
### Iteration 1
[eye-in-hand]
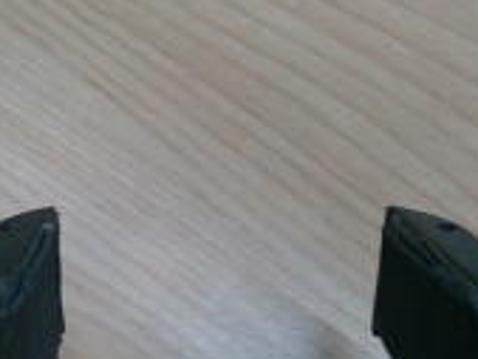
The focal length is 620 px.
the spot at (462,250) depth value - 87 mm
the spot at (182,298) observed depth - 128 mm
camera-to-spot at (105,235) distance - 134 mm

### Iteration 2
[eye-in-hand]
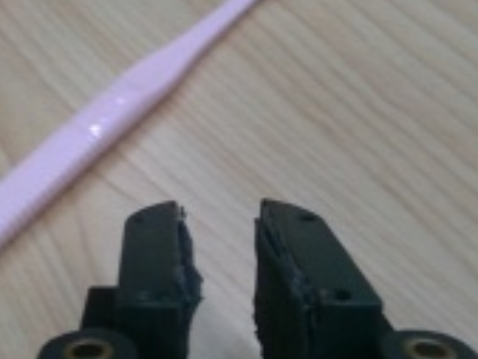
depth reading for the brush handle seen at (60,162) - 145 mm
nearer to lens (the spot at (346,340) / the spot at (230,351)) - the spot at (346,340)
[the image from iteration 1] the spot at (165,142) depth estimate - 149 mm
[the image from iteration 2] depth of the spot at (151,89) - 159 mm

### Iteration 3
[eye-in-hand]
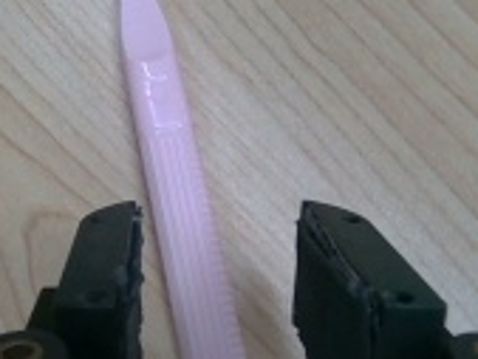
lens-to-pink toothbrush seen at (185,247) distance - 133 mm

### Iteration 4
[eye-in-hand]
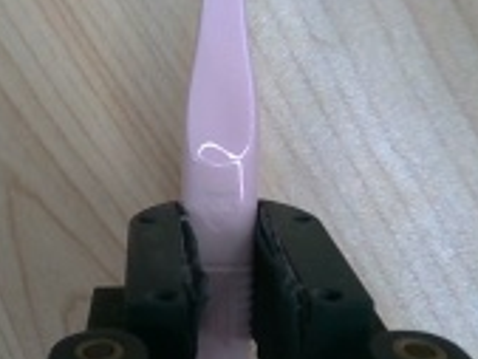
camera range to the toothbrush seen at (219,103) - 99 mm
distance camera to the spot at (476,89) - 139 mm
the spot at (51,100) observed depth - 131 mm

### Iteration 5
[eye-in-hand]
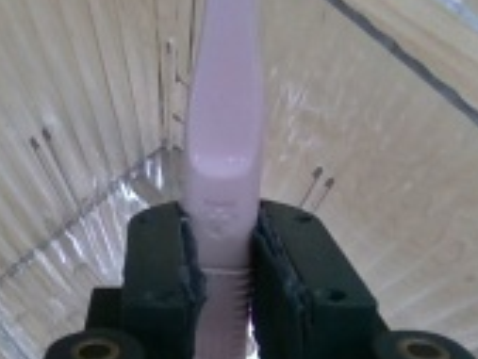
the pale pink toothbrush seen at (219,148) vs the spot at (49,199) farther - the spot at (49,199)
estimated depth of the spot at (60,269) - 176 mm
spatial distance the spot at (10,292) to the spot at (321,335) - 123 mm

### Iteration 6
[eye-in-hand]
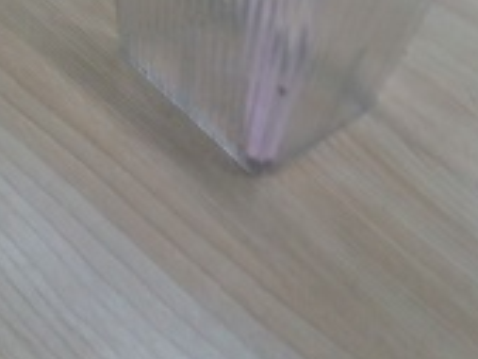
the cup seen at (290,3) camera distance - 188 mm
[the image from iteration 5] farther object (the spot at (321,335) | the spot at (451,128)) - the spot at (451,128)
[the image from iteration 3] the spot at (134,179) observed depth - 137 mm
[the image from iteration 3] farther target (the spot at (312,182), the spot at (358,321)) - the spot at (312,182)
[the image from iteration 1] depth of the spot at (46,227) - 89 mm
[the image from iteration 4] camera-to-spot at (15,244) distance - 130 mm
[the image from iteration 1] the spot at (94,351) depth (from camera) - 119 mm
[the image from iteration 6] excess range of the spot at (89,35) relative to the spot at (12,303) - 90 mm
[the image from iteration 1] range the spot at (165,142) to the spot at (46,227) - 63 mm
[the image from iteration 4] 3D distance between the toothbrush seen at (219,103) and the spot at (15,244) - 61 mm
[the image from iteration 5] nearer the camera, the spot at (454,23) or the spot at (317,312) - the spot at (317,312)
